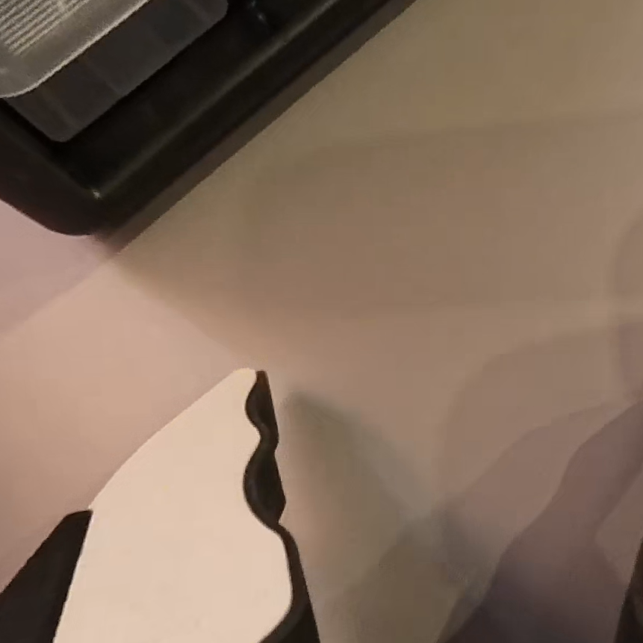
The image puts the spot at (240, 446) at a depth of 102 mm.
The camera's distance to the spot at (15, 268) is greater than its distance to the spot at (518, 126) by 30 mm.
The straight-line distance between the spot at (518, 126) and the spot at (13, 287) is 140 mm.
